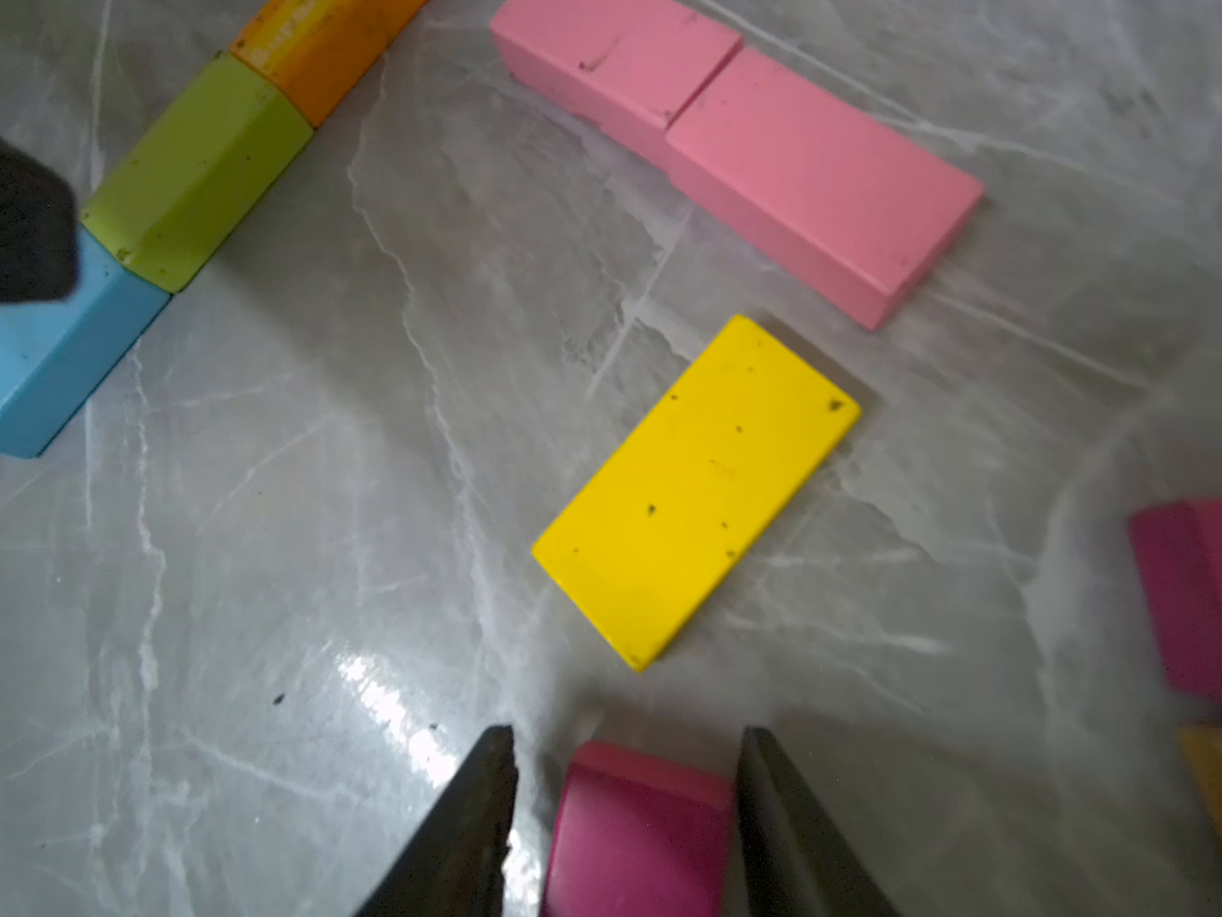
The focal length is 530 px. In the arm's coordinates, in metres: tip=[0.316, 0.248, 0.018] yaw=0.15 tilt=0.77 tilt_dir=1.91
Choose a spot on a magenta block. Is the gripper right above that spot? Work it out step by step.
Magenta block: pixel (641, 836)
Spot straight below the gripper: (629, 760)
Gap right in the image ~ 0.004 m
Gap up in the image ~ -0.010 m
Image right, in the arm's axes = (cos(yaw), sin(yaw)) = (cos(0.15), sin(0.15)) = (0.989, 0.149)
Image up, in the arm's axes = (-sin(yaw), cos(yaw)) = (-0.149, 0.989)
Move = gap right * image right + gap up * image up = 0.004 * (0.989, 0.149) + (-0.010) * (-0.149, 0.989) = (0.005, -0.009) m
New position = tip + move = (0.316, 0.248) + (0.005, -0.009) = (0.321, 0.239) m
Length of the move = sqrt(0.005**2 + (-0.009)**2) = 0.010 m
Lined up (within 0.02 m)? 0.010 < 0.02, so yes
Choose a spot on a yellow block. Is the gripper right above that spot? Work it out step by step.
Yellow block: pixel (694, 493)
Spot straight below the gripper: (629, 760)
Gap right in the image ~ 0.014 m
Gap up in the image ~ 0.043 m
Image right, in the arm's axes = (cos(yaw), sin(yaw)) = (cos(0.15), sin(0.15)) = (0.989, 0.149)
Image up, in the arm's axes = (-sin(yaw), cos(yaw)) = (-0.149, 0.989)
Move = gap right * image right + gap up * image up = 0.014 * (0.989, 0.149) + 0.043 * (-0.149, 0.989) = (0.007, 0.045) m
New position = tip + move = (0.316, 0.248) + (0.007, 0.045) = (0.323, 0.293) m
Length of the move = sqrt(0.007**2 + 0.045**2) = 0.046 m
Lined up (within 0.02 m)? 0.046 >= 0.02, so no
